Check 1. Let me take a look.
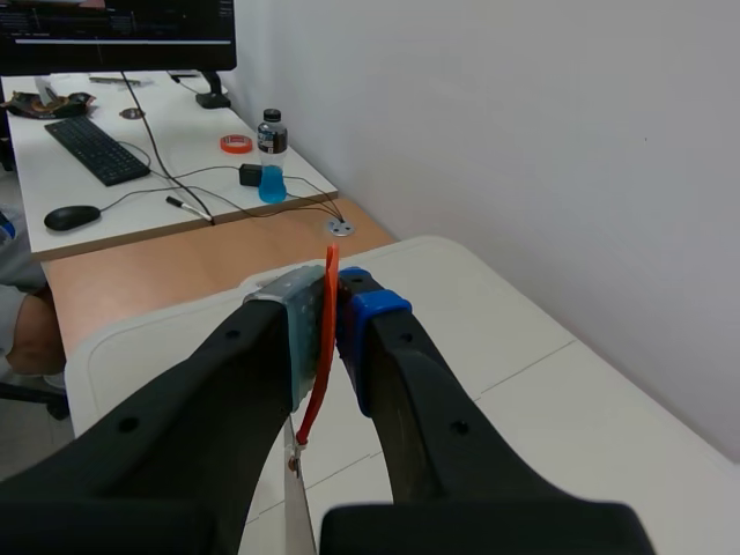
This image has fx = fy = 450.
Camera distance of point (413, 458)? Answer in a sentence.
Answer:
It's about 6.9 centimetres away.
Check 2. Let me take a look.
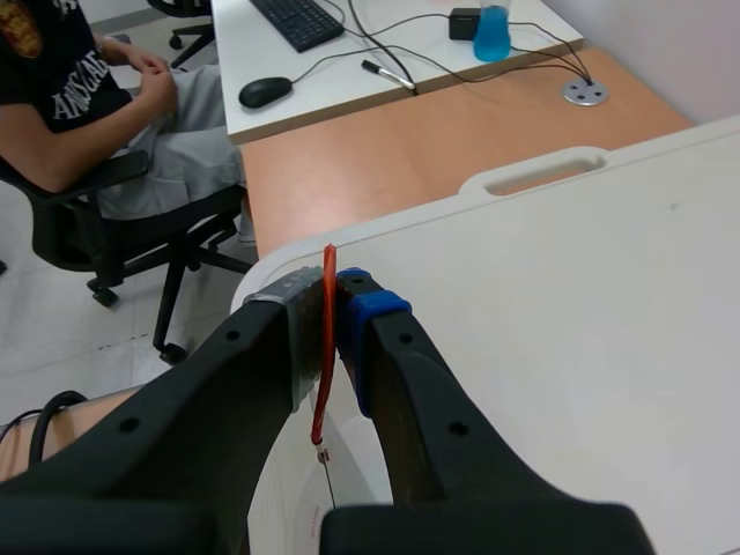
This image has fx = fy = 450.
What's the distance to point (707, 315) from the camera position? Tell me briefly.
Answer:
Maybe 29.2 centimetres.
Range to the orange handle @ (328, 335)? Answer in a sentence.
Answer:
The depth is 12.0 centimetres.
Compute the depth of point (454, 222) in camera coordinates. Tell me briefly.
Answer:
About 35.7 centimetres.
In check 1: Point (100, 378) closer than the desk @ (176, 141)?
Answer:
yes
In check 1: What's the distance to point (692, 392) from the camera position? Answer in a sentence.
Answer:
It's 60.8 centimetres away.
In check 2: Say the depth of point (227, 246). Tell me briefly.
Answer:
Roughly 155.7 centimetres.
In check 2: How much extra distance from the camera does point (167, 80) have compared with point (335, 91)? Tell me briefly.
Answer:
Close to 23.5 centimetres.
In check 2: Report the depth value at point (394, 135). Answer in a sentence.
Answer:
Its depth is about 76.7 centimetres.
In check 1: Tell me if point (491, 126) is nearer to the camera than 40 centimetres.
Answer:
no
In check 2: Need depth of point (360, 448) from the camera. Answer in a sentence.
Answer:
It's about 27.3 centimetres away.
